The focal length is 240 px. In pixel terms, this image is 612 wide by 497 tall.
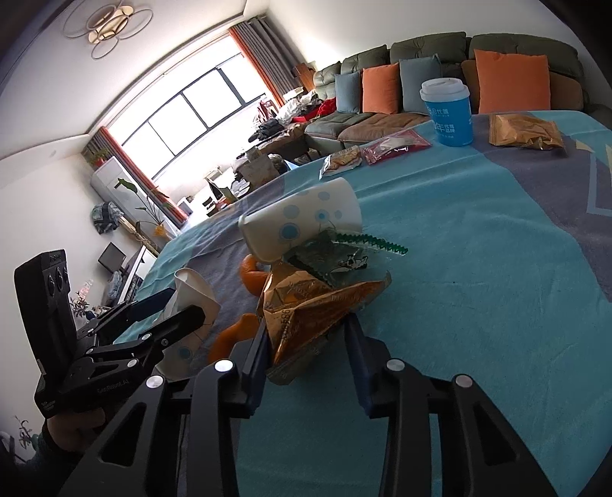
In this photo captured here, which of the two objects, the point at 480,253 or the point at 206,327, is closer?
the point at 480,253

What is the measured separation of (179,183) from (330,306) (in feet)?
17.51

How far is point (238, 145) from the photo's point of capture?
4379mm

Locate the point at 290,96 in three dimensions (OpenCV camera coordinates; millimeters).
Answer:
(-266, -2491, 2817)

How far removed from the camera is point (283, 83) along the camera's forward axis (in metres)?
2.79

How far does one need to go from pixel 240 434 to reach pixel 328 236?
14.3cm

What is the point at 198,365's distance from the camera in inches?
6.48

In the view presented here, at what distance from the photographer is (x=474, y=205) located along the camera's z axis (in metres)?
0.15

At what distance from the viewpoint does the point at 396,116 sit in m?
1.21

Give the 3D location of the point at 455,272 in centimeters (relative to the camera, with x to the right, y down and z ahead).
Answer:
(9.2, 0.5, 12.6)

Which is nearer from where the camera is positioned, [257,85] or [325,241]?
[325,241]

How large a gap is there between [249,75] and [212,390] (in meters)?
5.46

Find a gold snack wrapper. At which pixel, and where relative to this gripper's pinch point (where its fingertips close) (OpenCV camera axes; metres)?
(314, 302), offset (0.002, -0.019, -0.021)

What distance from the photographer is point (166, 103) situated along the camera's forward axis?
130.80 inches

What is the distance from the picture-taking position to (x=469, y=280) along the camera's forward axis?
4.63 inches

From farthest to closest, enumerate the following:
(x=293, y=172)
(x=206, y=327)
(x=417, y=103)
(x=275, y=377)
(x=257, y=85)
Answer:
1. (x=257, y=85)
2. (x=417, y=103)
3. (x=293, y=172)
4. (x=206, y=327)
5. (x=275, y=377)

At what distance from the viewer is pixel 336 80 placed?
67.49 inches

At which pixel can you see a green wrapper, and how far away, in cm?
(337, 260), 14.1 cm

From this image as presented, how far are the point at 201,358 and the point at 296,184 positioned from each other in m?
0.25
